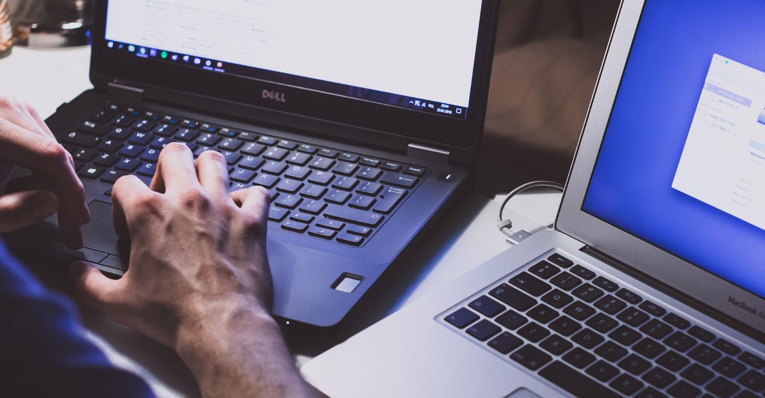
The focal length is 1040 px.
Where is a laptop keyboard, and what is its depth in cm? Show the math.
Location: (254, 162)
Opposite edges: (61, 137), (401, 201)
Span in the image = sqrt((401 - 61)^2 + (201 - 137)^2) = 346 px
Actual span: about 25.9 cm
Depth = focal length * actual span / span in the image = 1040 * 25.9 / 346 = 77.8 cm
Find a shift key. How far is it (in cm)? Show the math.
Location: (353, 215)
Opposite edges: (325, 210), (381, 220)
Span in the image = sqrt((381 - 325)^2 + (220 - 210)^2) = 57 px
Actual span: about 4.0 cm
Depth = focal length * actual span / span in the image = 1040 * 4.0 / 57 = 73.0 cm
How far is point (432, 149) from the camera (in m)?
0.794
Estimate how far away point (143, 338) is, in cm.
65.5
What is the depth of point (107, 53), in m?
0.874
